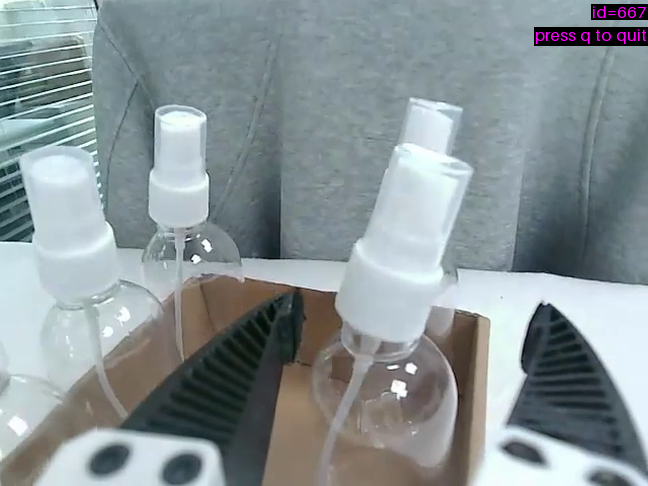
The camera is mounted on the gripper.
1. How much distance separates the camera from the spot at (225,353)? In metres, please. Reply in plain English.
0.102 metres from the camera.
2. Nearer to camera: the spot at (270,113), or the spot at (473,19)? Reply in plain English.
The closer one is the spot at (473,19).
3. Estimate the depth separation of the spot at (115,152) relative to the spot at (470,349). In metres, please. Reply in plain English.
Roughly 0.158 metres farther from the camera.
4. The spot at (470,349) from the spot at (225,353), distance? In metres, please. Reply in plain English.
Looks like 0.141 metres.
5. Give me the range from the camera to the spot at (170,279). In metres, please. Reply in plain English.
Estimated at 0.195 metres.
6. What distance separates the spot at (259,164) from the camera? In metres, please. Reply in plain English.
It's roughly 0.339 metres from the lens.
